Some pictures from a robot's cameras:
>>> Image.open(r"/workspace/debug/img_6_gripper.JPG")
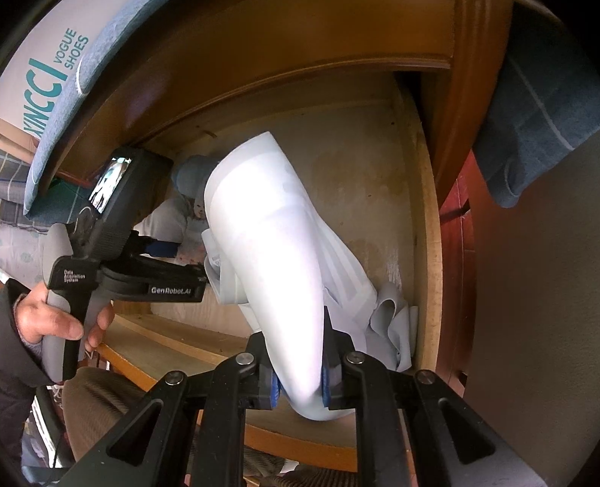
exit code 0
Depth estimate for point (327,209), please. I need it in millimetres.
242

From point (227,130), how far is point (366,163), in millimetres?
213

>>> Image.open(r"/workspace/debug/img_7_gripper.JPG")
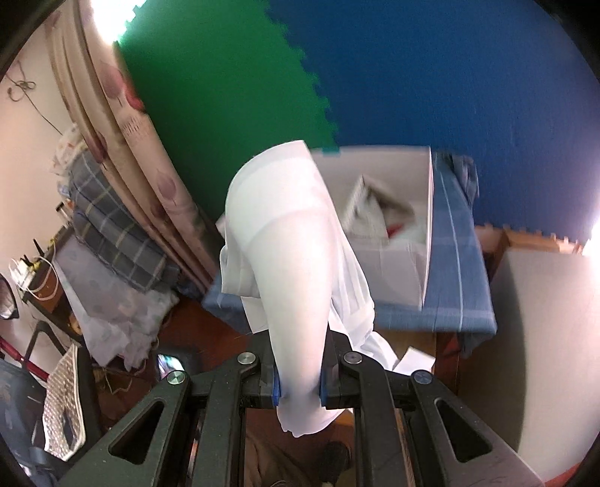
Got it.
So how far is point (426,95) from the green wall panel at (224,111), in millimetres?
517

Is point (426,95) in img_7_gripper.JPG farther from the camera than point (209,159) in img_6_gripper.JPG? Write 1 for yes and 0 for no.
1

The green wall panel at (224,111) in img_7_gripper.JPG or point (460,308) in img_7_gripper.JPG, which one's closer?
point (460,308) in img_7_gripper.JPG

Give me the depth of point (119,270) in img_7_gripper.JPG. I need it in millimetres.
881

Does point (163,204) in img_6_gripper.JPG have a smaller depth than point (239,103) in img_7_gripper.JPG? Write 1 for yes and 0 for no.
1

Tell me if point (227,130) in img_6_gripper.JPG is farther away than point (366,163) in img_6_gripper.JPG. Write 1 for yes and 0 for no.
1

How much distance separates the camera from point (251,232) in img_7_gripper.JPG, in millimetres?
89

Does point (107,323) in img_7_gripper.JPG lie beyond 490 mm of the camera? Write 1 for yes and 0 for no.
1

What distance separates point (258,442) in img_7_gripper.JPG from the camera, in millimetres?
610

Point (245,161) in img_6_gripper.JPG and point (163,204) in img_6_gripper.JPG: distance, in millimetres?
244

